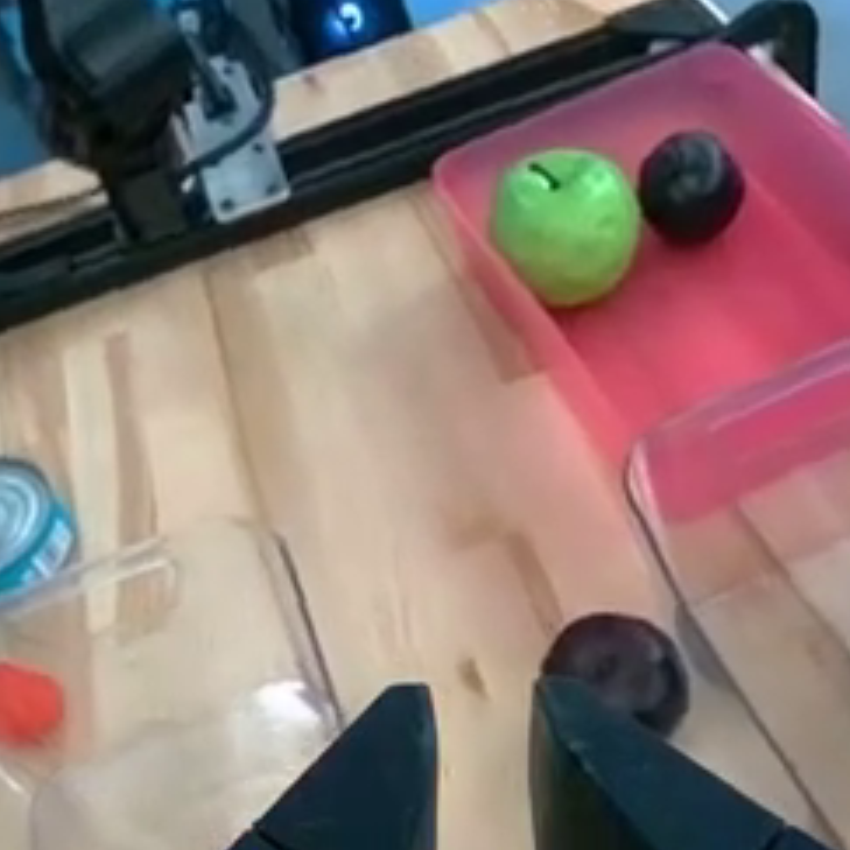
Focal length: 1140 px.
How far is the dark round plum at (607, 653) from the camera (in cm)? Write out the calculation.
Physical span ≈ 5.3 cm
Endpoints: (564, 630), (687, 696)
Span in the image = sqrt((687 - 564)^2 + (696 - 630)^2) = 140 px
Distance from the camera = focal length * physical span / span in the image = 1140 * 5.3 / 140 = 43.2 cm
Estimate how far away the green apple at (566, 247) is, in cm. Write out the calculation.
Physical span ≈ 7.8 cm
Endpoints: (566, 152), (566, 306)
Span in the image = 306 - 152 = 154 px
Distance from the camera = focal length * physical span / span in the image = 1140 * 7.8 / 154 = 57.7 cm
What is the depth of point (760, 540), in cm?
51.2
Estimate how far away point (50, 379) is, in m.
0.704
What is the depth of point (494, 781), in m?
0.471
